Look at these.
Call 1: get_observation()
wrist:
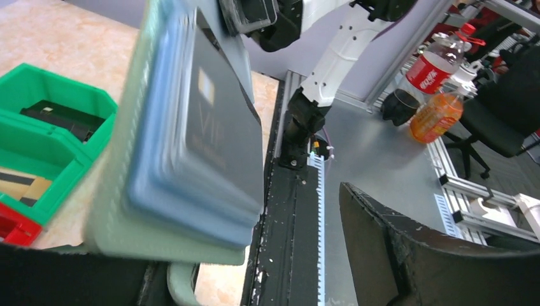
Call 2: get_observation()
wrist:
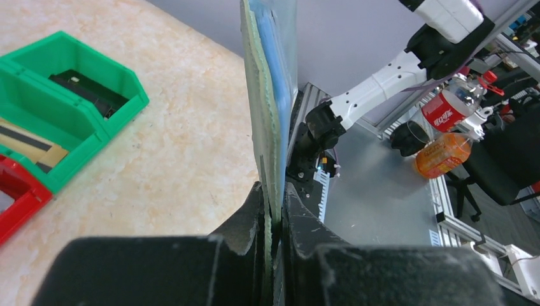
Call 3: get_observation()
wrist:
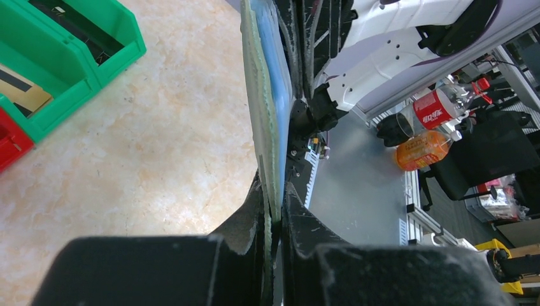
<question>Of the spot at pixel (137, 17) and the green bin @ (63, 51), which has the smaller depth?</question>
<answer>green bin @ (63, 51)</answer>
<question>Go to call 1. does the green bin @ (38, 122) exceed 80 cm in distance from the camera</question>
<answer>no</answer>
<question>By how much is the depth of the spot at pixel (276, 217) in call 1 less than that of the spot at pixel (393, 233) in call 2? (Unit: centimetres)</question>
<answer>15.1</answer>
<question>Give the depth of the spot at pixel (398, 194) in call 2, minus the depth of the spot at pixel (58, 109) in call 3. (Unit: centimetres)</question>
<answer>44.6</answer>
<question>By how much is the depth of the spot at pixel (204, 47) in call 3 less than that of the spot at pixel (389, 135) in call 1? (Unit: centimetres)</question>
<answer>24.6</answer>
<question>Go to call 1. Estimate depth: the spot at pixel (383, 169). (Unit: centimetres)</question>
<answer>75.5</answer>
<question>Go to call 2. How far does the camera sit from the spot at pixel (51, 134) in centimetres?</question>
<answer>45.1</answer>
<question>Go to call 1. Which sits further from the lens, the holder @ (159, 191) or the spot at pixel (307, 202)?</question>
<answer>spot at pixel (307, 202)</answer>
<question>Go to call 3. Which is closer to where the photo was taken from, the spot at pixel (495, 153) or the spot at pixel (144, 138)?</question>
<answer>spot at pixel (144, 138)</answer>
